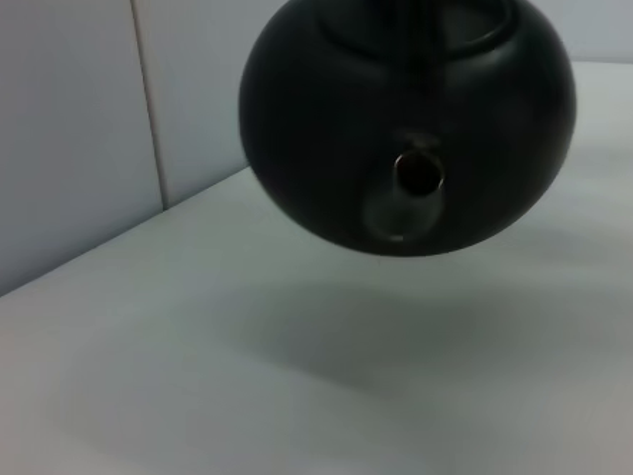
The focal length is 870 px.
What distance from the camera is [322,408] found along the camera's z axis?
335 millimetres

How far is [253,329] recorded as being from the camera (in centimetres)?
39.5

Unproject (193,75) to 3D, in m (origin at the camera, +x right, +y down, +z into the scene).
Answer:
(-0.077, -0.101, 0.542)

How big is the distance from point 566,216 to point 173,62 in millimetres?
245

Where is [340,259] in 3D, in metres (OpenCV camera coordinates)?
(0.013, 0.012, 0.453)

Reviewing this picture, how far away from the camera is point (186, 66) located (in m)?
0.53

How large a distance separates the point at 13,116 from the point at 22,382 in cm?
14.5

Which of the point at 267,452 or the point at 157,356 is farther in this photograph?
the point at 157,356

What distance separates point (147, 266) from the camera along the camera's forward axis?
0.47 m

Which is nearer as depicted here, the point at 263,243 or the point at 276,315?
the point at 276,315

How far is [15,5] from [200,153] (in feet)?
0.54

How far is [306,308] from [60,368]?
0.11 m

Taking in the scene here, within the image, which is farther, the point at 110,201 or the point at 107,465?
the point at 110,201

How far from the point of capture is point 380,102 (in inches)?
10.71

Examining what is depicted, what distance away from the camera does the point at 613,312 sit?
1.254 feet

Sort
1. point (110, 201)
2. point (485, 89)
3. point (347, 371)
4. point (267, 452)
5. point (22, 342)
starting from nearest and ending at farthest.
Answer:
point (485, 89) < point (267, 452) < point (347, 371) < point (22, 342) < point (110, 201)

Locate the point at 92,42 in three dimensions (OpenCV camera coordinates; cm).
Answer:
(-12.2, -10.6, 47.2)

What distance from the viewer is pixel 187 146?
0.55m

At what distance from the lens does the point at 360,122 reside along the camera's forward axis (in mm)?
273

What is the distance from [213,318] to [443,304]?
0.11 meters

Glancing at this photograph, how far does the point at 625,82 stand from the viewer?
70.2 centimetres

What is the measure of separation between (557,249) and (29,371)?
0.26 metres

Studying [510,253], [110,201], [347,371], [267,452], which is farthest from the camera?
[110,201]
